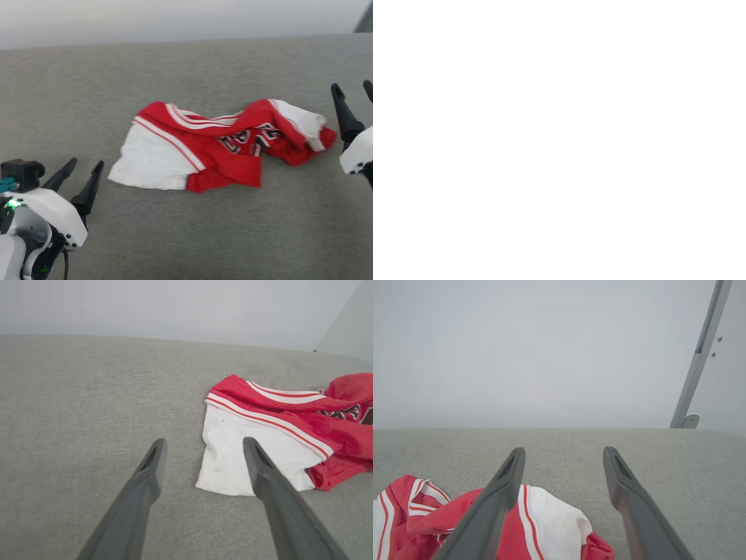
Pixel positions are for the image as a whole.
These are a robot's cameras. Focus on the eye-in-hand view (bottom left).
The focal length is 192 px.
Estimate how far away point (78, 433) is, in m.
0.19
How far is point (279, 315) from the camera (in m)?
0.56
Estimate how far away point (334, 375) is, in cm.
42.0
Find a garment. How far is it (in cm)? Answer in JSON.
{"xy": [288, 432], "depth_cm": 23.1}
